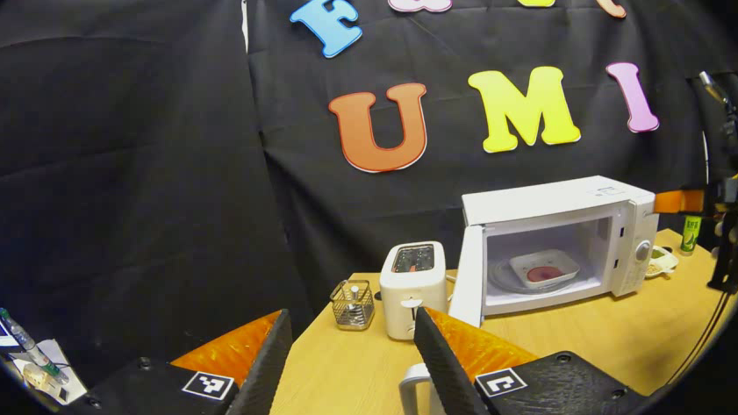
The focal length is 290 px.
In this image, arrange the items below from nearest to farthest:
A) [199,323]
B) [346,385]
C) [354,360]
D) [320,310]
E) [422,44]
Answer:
[346,385], [354,360], [199,323], [422,44], [320,310]

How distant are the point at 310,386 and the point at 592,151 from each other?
109.1cm

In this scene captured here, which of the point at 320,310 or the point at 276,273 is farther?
the point at 320,310

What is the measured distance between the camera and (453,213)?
862 millimetres

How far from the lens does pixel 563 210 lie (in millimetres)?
419

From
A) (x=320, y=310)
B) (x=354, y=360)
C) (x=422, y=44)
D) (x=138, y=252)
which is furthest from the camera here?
(x=320, y=310)

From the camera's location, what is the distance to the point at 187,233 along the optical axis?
26.63 inches

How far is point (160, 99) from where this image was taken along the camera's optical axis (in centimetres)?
59.1

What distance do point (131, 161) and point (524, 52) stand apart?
1.275m

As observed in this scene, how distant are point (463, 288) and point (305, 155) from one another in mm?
749

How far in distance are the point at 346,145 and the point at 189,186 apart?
510 mm

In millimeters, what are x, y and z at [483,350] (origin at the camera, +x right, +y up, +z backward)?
(49, -69, -98)

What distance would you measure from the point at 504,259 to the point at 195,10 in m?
1.367

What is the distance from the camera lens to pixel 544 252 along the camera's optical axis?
634 millimetres

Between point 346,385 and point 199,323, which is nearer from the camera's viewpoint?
point 346,385

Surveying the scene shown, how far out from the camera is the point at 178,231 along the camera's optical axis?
65.6cm

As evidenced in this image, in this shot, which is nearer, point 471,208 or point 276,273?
point 471,208

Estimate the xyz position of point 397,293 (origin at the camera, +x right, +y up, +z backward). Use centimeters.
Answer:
(5.2, -17.4, -47.7)

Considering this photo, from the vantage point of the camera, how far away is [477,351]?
0.098 m

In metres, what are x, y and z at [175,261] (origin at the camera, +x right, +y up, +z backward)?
(-0.542, -0.180, -0.642)

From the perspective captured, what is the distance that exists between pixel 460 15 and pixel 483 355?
108.2 cm

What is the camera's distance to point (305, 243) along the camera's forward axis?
3.160 ft

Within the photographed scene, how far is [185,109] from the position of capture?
26.07 inches
